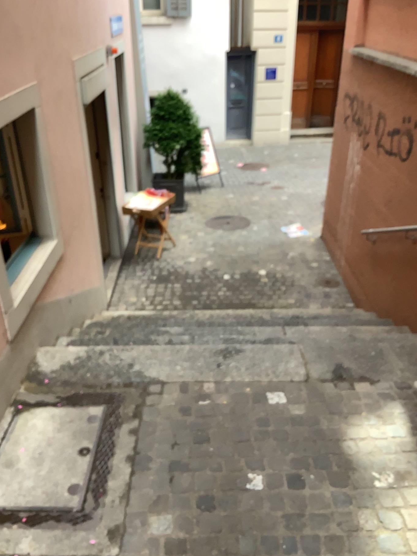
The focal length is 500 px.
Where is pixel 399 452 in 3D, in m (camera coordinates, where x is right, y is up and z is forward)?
(0.95, -0.87, 2.50)

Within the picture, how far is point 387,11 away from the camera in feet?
14.4

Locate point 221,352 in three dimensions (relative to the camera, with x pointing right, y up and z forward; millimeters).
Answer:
(90, -497, 3316)

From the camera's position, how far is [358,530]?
83.5 inches

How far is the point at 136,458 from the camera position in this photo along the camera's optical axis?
2.48 meters

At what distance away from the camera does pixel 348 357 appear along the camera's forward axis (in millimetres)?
3252

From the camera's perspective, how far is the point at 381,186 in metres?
4.44

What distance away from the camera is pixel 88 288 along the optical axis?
15.0 feet

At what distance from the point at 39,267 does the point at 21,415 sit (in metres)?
1.04

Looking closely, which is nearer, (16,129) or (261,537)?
(261,537)

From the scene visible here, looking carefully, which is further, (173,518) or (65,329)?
(65,329)

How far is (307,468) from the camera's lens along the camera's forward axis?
95.1 inches

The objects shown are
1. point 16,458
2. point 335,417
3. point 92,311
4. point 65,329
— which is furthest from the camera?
point 92,311

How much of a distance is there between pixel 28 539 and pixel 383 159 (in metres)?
3.90

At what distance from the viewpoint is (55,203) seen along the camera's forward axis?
407 centimetres

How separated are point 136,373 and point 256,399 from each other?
0.76 meters

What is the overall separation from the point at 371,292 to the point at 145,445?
2.90 metres

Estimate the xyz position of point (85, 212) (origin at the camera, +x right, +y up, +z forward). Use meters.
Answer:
(-1.10, 0.59, 4.46)

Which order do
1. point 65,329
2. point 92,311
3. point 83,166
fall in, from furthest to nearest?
1. point 92,311
2. point 83,166
3. point 65,329

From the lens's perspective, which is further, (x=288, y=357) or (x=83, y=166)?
(x=83, y=166)

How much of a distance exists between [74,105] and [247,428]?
122 inches

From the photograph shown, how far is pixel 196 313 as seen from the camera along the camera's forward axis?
4.77 meters

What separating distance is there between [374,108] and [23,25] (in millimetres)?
3030
